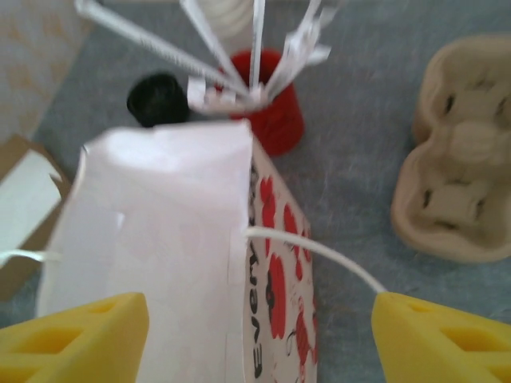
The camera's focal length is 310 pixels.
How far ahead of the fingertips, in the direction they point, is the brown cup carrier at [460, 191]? The brown cup carrier at [460, 191] is 0.219 m ahead.
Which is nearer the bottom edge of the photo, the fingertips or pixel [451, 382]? Pixel [451, 382] is nearer the bottom of the photo than the fingertips.
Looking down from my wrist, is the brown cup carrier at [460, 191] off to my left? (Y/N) N
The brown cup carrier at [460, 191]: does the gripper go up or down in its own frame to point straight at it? For pointing at the brown cup carrier at [460, 191], the required vertical shift in gripper coordinates is down.
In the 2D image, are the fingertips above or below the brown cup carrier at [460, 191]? The fingertips appear below the brown cup carrier at [460, 191] in the 2D image.
